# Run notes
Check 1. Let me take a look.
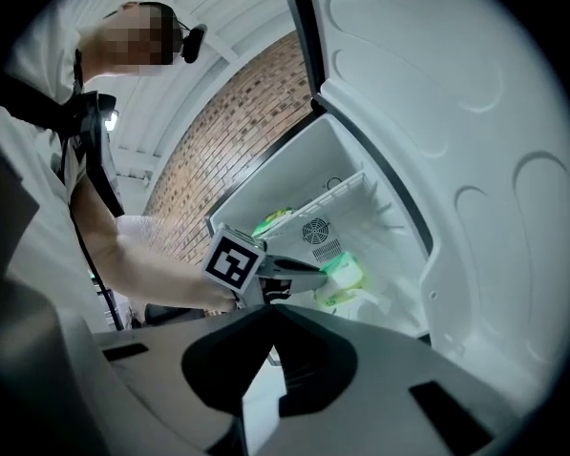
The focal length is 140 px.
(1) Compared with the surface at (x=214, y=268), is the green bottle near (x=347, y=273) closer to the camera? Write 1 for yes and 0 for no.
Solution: 0
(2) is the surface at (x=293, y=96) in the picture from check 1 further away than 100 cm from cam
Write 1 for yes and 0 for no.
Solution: 0
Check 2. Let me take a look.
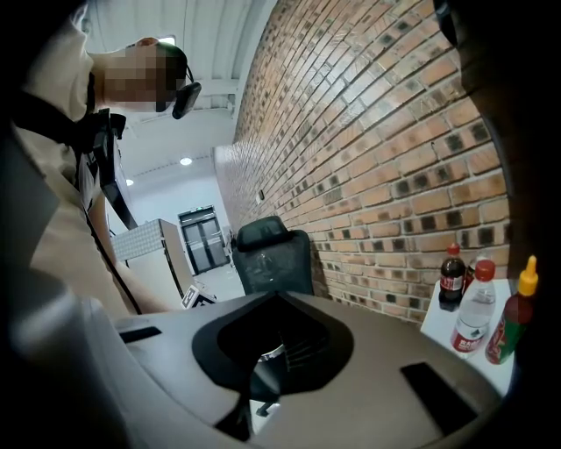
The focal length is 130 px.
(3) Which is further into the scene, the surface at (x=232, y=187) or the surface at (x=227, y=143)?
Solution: the surface at (x=232, y=187)
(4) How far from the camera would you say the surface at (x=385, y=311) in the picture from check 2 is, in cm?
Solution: roughly 42 cm
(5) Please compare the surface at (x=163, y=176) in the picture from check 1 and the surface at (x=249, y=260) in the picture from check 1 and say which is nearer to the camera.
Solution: the surface at (x=249, y=260) in the picture from check 1
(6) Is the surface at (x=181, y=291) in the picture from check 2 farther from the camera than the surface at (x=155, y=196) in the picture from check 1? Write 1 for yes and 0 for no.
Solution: 1
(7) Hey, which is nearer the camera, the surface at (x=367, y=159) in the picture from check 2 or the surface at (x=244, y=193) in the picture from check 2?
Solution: the surface at (x=367, y=159) in the picture from check 2
